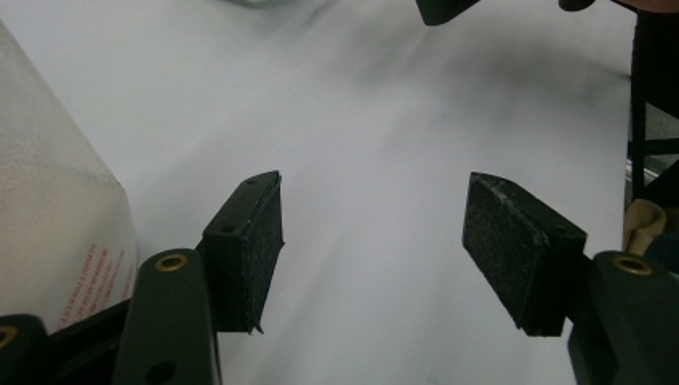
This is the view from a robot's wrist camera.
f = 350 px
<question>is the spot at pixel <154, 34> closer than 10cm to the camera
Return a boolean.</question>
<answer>false</answer>
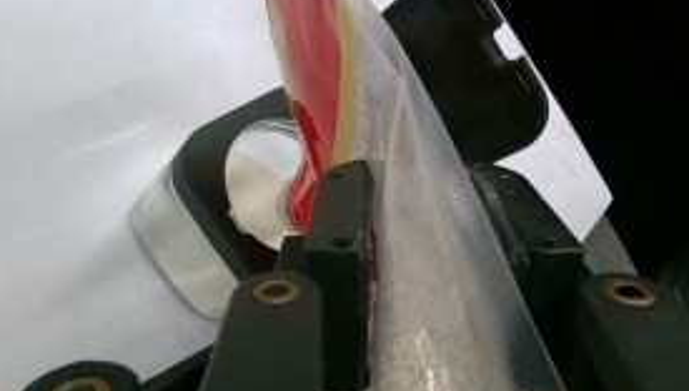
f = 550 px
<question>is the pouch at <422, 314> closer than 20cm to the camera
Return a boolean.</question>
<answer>true</answer>
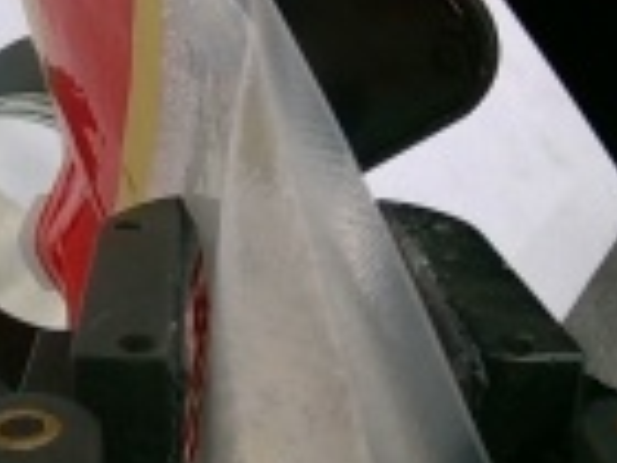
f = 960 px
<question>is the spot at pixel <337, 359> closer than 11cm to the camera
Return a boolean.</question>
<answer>true</answer>
